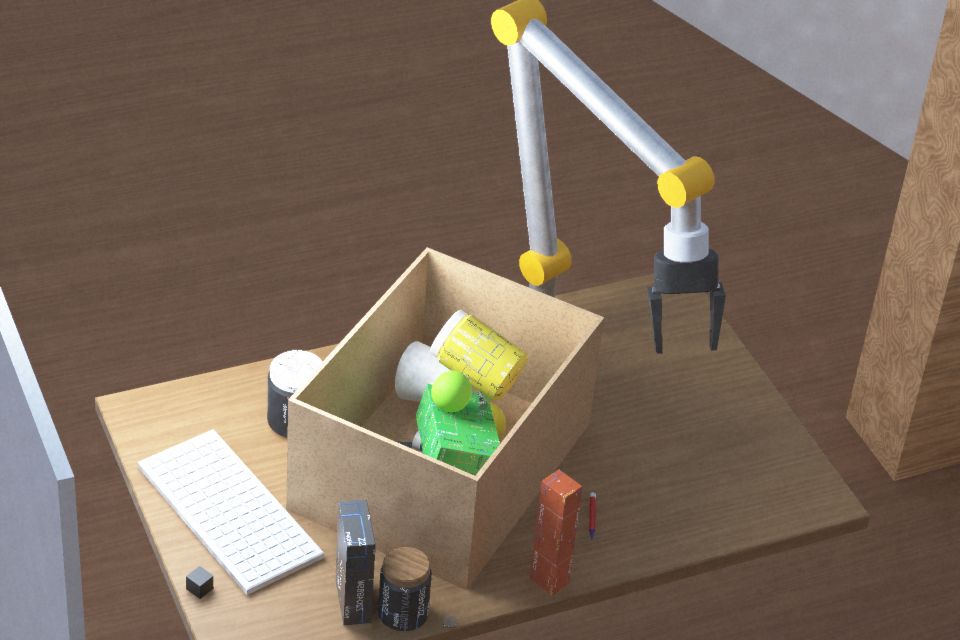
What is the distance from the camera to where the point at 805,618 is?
4.437 meters

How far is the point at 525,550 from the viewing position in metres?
3.231

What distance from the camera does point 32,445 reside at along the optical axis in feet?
8.994

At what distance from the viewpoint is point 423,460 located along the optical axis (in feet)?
10.005

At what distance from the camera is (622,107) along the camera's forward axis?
322.9 cm

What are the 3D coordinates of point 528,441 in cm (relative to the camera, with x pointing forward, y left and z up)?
(317.4, -6.9, -17.3)

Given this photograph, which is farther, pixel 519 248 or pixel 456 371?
pixel 519 248

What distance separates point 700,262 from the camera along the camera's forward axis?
10.631 feet

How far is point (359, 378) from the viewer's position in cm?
331.4

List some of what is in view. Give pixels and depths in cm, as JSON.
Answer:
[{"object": "box", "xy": [355, 562], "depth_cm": 301.7}, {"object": "pen", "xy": [592, 514], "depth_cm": 328.3}]

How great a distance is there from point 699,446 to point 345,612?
0.658m

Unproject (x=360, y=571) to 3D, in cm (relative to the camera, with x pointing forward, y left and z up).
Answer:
(303.1, 16.2, -34.2)

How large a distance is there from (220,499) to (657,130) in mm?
2652

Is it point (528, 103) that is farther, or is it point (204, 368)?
point (204, 368)

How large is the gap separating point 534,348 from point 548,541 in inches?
15.18

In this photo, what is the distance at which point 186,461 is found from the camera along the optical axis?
3.295 m

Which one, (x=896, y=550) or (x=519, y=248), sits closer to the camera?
(x=896, y=550)

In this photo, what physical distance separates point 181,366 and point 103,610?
714mm
